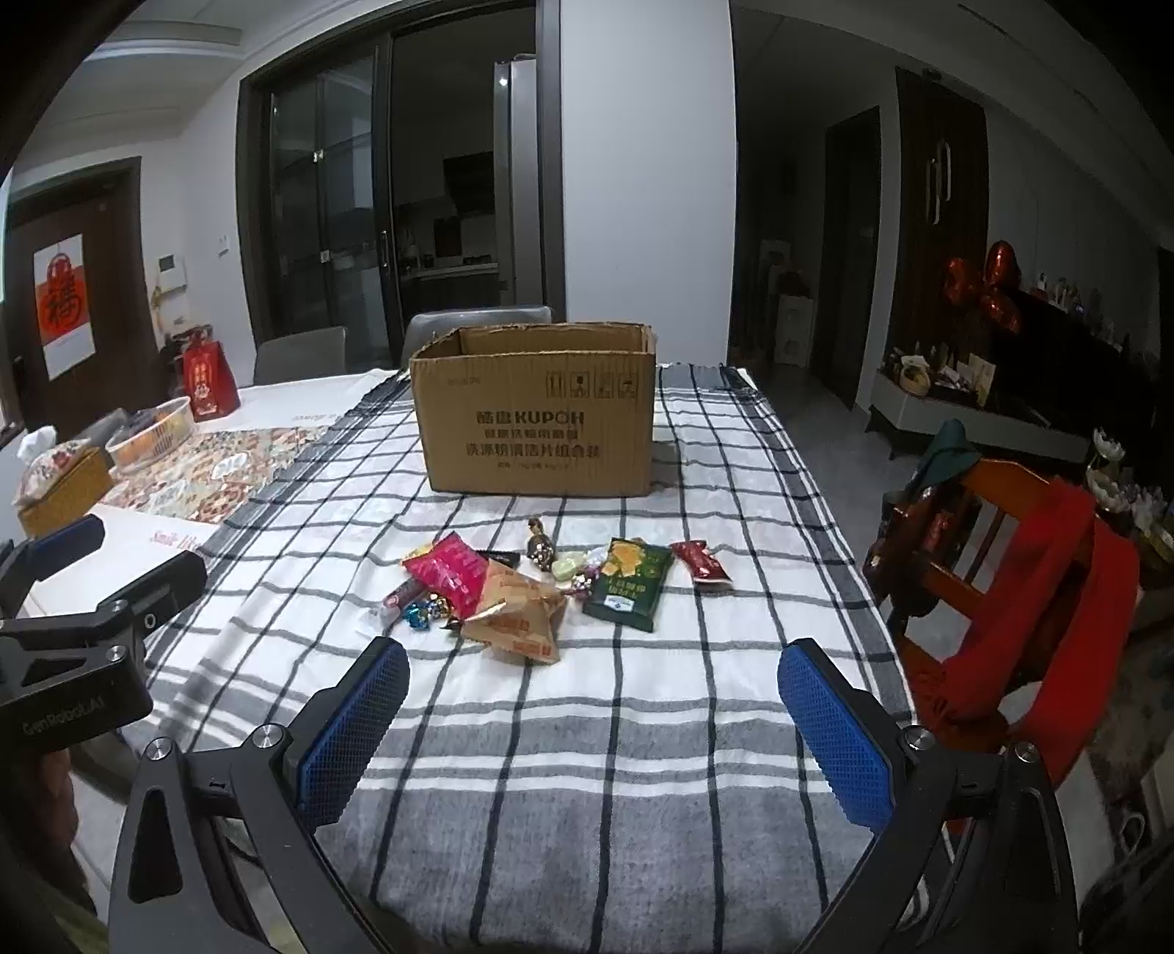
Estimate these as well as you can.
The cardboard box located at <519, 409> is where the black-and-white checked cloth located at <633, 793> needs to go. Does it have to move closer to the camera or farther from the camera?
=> farther
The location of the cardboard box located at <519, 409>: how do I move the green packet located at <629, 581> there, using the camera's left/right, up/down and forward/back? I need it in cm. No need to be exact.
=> left by 9cm, then up by 15cm, then forward by 7cm
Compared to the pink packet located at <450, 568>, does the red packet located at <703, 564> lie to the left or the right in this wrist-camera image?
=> right
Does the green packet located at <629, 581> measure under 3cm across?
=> nope
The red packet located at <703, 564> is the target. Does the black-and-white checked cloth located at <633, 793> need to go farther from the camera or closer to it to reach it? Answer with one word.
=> farther
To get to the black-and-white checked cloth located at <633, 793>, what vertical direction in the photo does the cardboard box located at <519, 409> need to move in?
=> down
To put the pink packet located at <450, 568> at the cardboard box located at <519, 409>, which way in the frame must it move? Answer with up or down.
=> up
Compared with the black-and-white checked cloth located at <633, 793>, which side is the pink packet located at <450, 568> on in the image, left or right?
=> left
